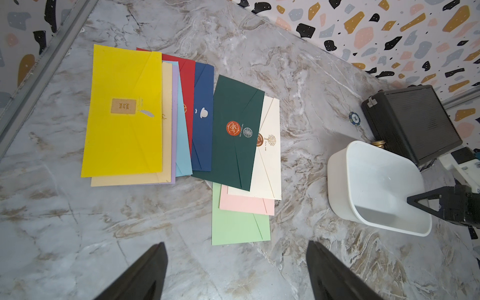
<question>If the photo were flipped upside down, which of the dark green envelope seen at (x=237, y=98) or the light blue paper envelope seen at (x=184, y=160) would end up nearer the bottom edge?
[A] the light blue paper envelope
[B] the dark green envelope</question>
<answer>[B] the dark green envelope</answer>
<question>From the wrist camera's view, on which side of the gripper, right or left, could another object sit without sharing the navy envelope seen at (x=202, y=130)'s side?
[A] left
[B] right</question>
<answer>[B] right</answer>
